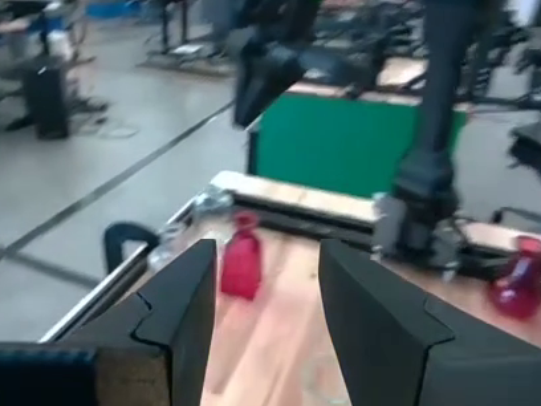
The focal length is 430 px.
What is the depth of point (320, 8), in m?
0.360
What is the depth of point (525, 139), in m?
2.007
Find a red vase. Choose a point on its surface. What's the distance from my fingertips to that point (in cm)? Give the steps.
Where the fingertips would meet: pixel (274, 259), depth: about 11.0 cm
Red vase: pixel (241, 252), depth: about 58.1 cm
Ahead = object depth - fingertip depth = 58.1 - 11.0 = 47.1 cm
Right of the fingertips: about 0.0 cm
Down from the fingertips: about 7.3 cm
Straight-line distance = sqrt(ahead^2 + right^2 + down^2) = sqrt(47.1^2 + 0.0^2 + 7.3^2) = 47.7 cm
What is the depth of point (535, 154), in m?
1.966
